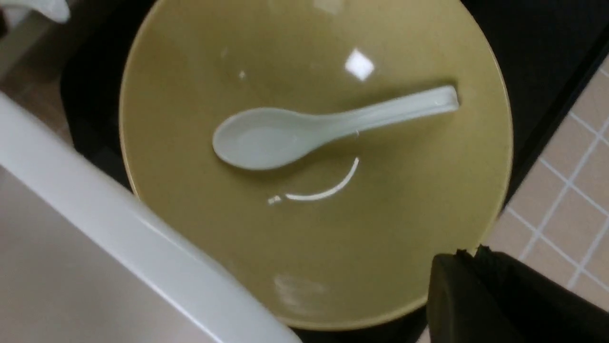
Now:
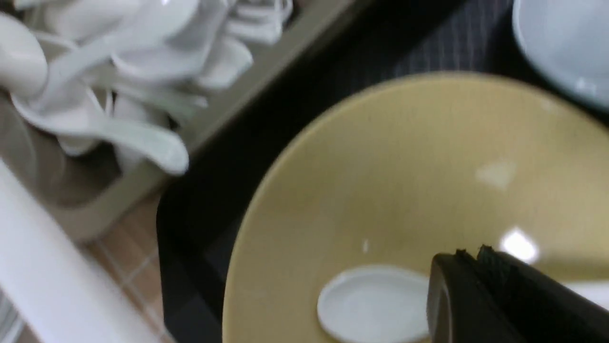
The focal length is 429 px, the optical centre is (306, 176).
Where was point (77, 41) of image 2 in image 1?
out of view
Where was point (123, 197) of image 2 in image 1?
[15, 49]
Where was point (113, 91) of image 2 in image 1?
out of view
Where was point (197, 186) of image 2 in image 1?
[95, 62]
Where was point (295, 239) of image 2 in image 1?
[182, 82]
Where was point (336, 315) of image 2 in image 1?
[231, 149]
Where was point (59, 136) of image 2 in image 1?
out of view
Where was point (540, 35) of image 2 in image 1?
out of view
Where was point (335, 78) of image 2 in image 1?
out of view
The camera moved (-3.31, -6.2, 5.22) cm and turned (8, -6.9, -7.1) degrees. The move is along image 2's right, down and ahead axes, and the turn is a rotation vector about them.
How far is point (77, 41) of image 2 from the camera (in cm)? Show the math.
Same point in image 1: out of view, so can't triangulate
Depth by eye ≈ 28.0 cm
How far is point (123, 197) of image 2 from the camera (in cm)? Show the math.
Same point in image 1: (15, 49)
Lens distortion: small
Without the rotation = (15, 49) rotated by (-8, 6.9, 7.1) degrees = (105, 90)
Shift in y = 90 - 197 = -107 px
Pixels from centre = 90 - 176 = -86 px
Depth = (focal length × move down - pixels from centre × move ahead) / shift = (429 × (-6.2) - (-86) × 5.22) / (-107) = (-2659.8 - (-448.92)) / (-107) = -2210.88 / (-107) = 20.7 cm
